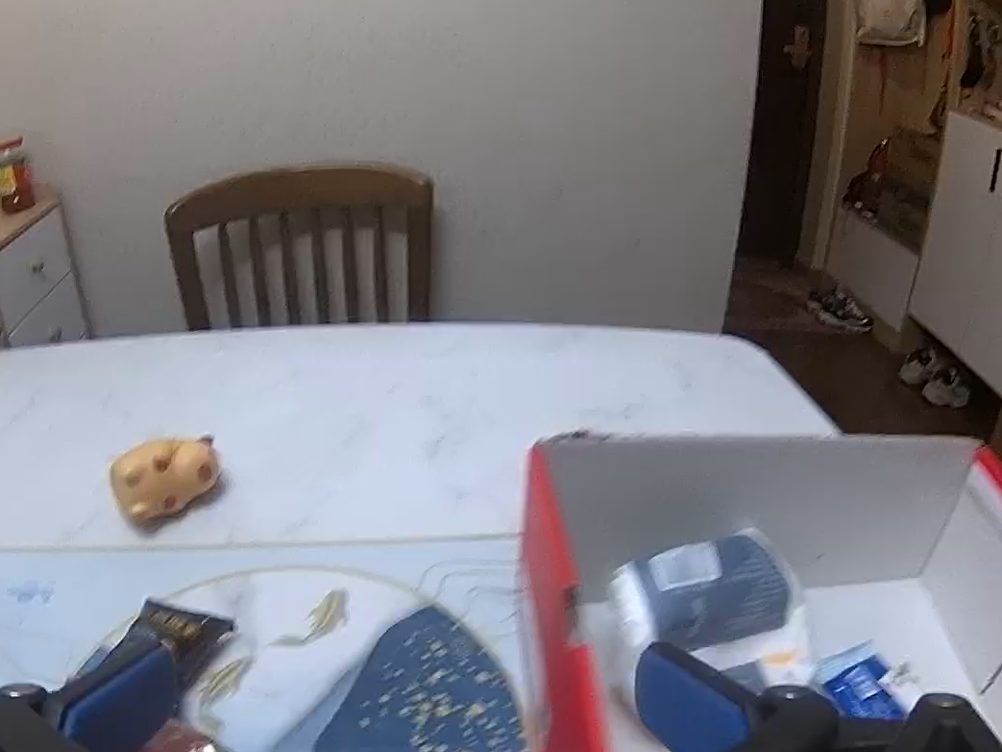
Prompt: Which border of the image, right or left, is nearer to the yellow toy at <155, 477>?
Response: left

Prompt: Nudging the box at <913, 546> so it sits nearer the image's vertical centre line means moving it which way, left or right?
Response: left

